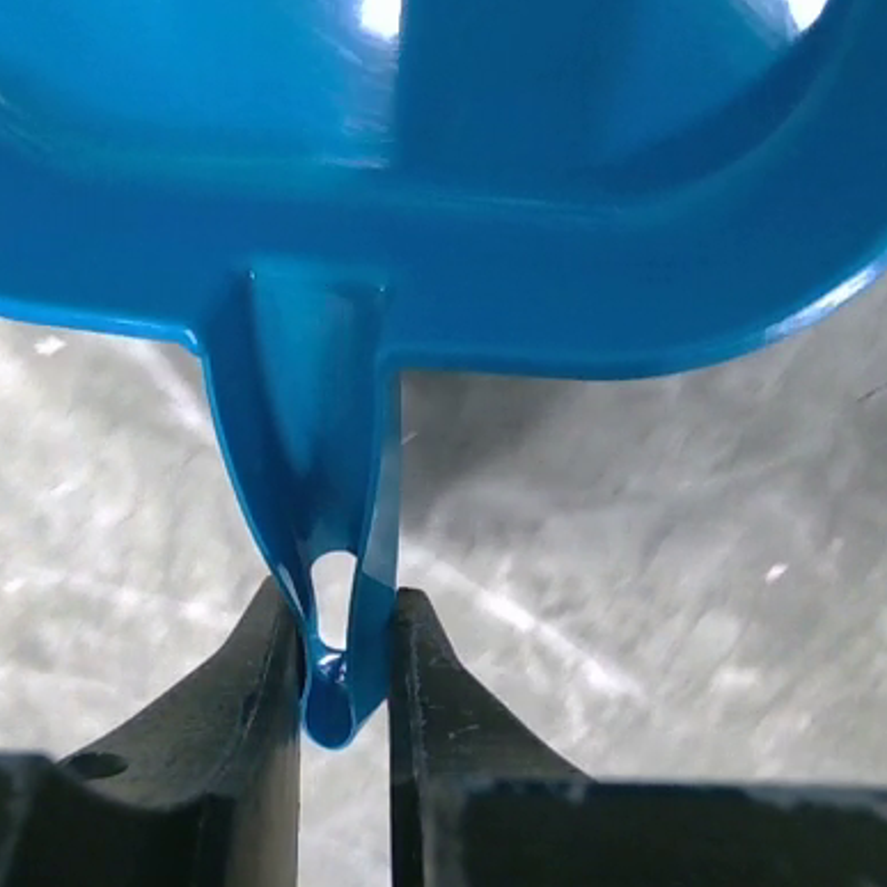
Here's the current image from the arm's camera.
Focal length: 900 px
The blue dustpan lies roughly seven centimetres from the fingertips.
